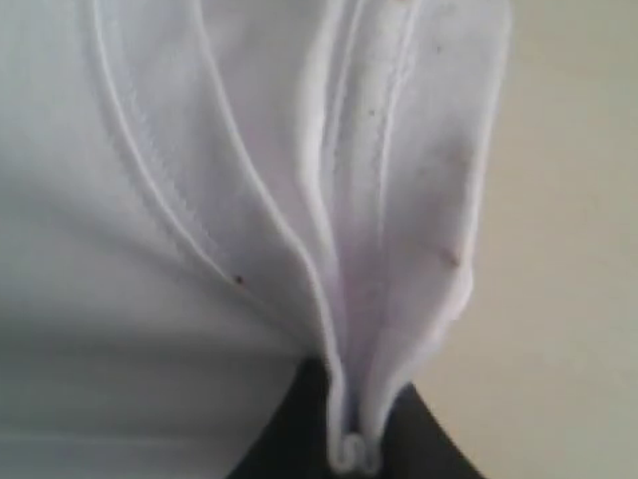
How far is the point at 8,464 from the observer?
0.15 m

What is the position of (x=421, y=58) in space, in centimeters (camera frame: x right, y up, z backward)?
(2.4, 4.3, -15.4)

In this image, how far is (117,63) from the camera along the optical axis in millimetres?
147

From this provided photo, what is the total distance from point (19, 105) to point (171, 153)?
3.3 centimetres

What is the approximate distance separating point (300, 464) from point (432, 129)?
3.70 inches

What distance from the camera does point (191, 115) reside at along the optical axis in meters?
0.15

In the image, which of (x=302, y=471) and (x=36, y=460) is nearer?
(x=302, y=471)

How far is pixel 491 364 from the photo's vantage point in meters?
0.16

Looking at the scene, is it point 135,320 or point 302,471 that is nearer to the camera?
point 302,471

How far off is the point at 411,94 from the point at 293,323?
5.9 cm

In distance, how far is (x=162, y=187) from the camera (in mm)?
144

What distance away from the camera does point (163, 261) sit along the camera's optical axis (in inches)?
5.64

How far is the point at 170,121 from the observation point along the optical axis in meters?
0.15

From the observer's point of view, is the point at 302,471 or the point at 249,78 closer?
the point at 302,471

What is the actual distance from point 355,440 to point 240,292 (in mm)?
55

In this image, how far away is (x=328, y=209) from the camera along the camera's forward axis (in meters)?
0.14

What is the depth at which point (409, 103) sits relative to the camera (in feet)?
0.50

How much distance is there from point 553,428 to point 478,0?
4.16 inches

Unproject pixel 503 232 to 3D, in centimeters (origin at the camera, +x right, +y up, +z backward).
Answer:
(4.5, 0.2, -15.9)

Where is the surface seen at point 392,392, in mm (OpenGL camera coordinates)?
(11, -24, -103)
